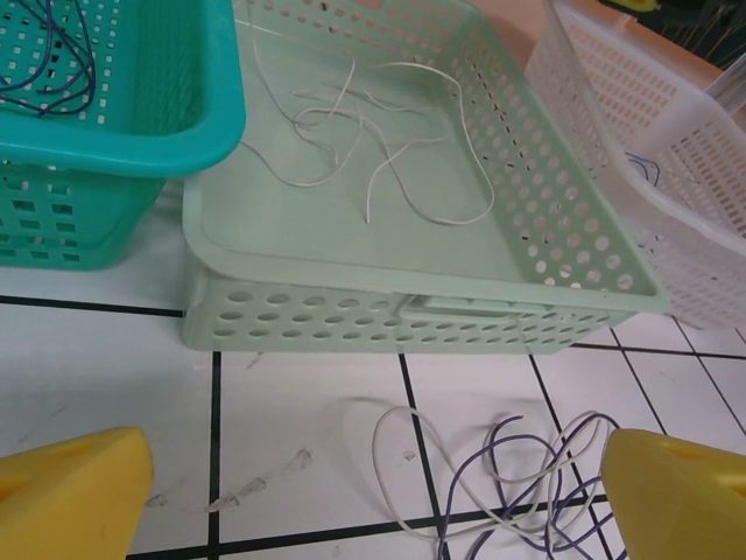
the light green basket seen at x=294, y=273 depth along approach from the fingertips = 69 mm.
range to the white basket seen at x=688, y=221 = 281 mm.
horizontal and vertical TCP correction for the light green basket seen at x=294, y=273 = 27 mm to the left, 7 mm up.
the teal basket seen at x=175, y=51 distance along gripper axis = 160 mm.
the white basket seen at x=688, y=221 left/right of gripper = Right.
L/R offset from the jaws to the teal basket seen at x=175, y=51 = 90 mm to the left.
